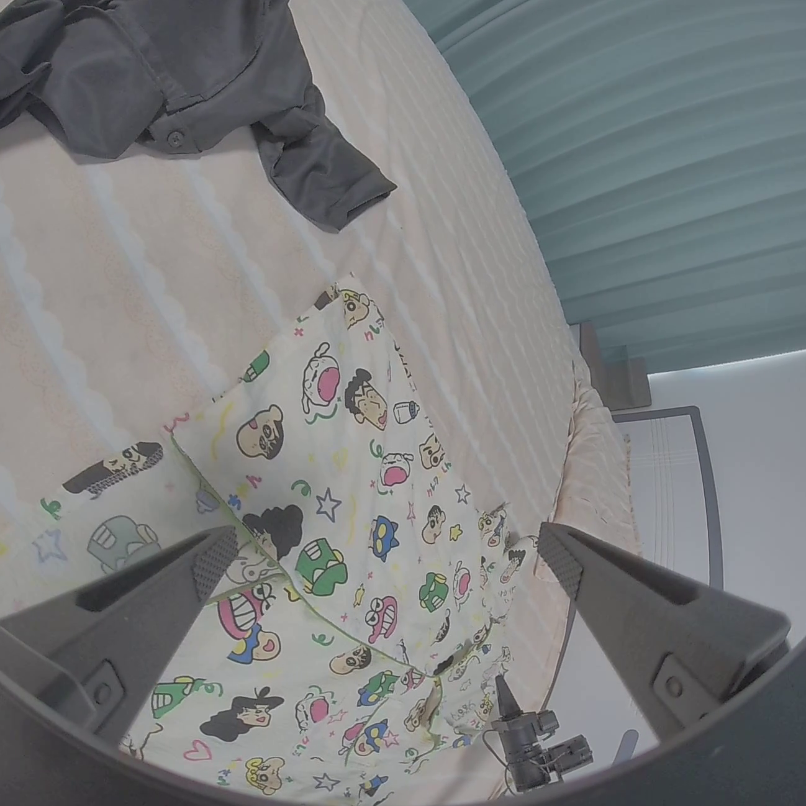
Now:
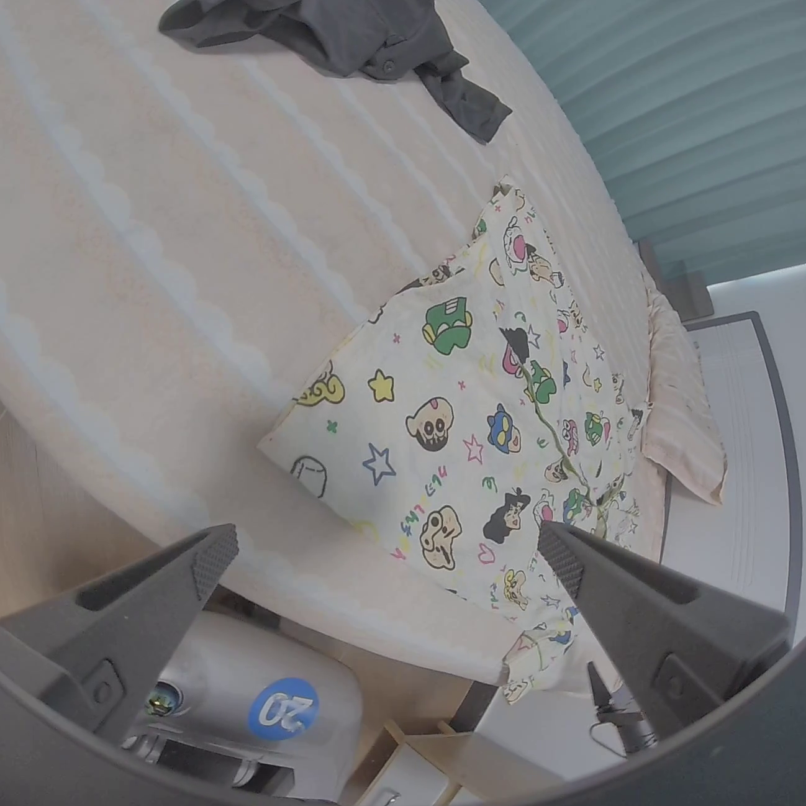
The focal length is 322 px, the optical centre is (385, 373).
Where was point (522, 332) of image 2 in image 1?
[296, 510]
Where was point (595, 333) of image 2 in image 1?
[463, 468]
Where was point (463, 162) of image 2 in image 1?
[271, 265]
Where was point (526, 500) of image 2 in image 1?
[283, 698]
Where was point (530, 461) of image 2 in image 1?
[298, 662]
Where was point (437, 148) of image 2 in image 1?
[225, 250]
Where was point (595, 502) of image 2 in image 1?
[432, 670]
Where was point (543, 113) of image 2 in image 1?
[475, 185]
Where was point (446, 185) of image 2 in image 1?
[215, 308]
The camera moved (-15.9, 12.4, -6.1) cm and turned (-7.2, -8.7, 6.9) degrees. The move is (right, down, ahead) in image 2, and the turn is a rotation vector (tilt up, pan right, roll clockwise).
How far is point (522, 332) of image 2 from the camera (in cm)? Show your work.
In image 1: (296, 510)
Lens distortion: too large to triangulate
Depth by eye ≈ 31.3 cm
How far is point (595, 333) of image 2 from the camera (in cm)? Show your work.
In image 1: (463, 468)
Lens distortion: too large to triangulate
Depth by eye ≈ 48.4 cm
